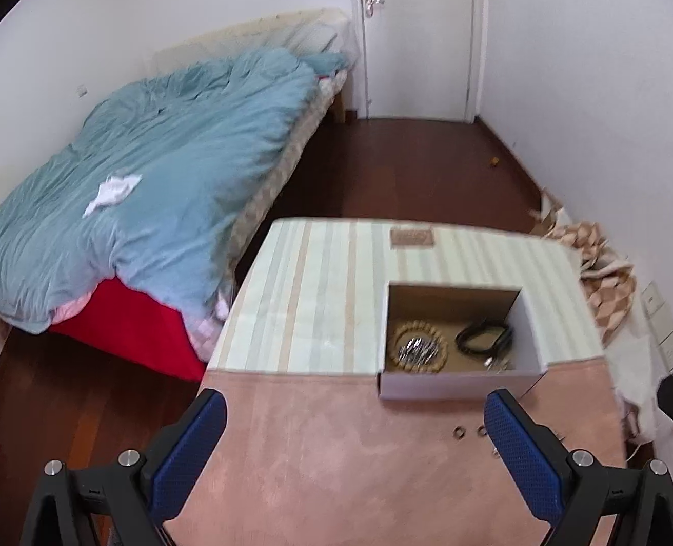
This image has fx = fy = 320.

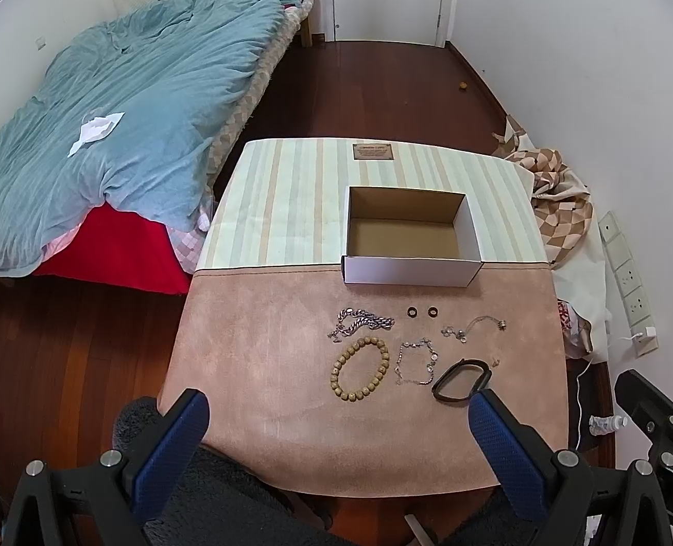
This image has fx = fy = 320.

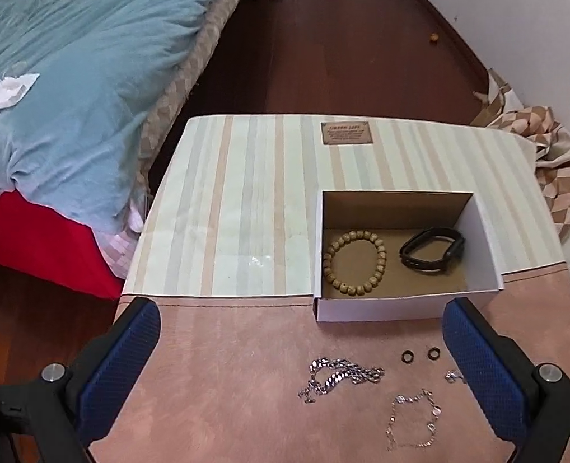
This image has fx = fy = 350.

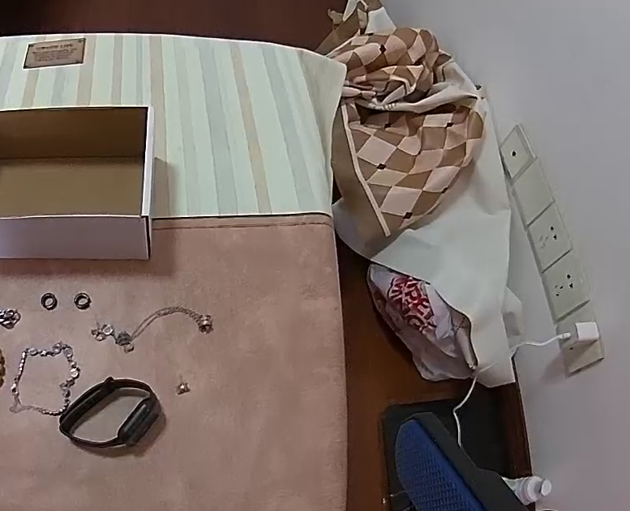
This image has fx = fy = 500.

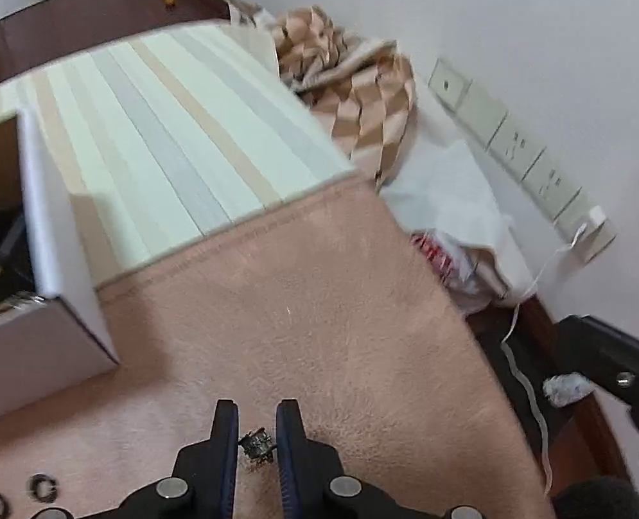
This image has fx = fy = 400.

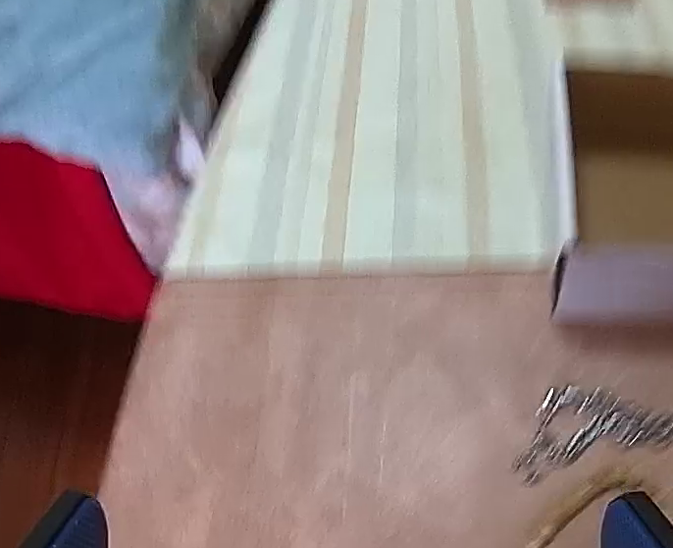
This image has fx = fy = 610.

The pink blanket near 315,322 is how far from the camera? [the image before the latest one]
About 18.5 cm.

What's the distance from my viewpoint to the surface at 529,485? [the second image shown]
About 5.8 cm from the camera.

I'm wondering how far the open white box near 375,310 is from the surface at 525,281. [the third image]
Roughly 21.4 cm in a straight line.

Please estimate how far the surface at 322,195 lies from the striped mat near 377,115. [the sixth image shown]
About 7.0 cm, straight-line.

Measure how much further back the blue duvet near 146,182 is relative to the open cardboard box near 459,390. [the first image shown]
15.5 cm behind.

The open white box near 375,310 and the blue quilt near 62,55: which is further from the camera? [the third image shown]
Probably the blue quilt.

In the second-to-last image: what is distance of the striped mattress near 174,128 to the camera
I'd say 24.3 cm.

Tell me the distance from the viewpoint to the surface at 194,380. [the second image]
Depth: 37.2 cm.

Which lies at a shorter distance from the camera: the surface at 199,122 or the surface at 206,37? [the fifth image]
The surface at 199,122 is the nearer one.

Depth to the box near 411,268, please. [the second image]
Roughly 39.5 cm from the viewpoint.

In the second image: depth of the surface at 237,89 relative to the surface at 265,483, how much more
Looks like 33.0 cm.

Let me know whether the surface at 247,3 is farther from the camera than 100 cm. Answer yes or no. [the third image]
yes

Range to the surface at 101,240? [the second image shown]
57.7 cm from the camera.

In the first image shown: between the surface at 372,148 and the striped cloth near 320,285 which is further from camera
Looks like the surface at 372,148.

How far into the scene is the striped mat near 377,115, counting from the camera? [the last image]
39.0 cm or so.

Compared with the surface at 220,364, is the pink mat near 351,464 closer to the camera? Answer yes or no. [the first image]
yes

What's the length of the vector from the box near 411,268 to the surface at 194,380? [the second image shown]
Straight line: 32.0 cm.

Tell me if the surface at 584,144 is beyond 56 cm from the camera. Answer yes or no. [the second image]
yes

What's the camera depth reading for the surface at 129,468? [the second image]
Maybe 5.6 cm.

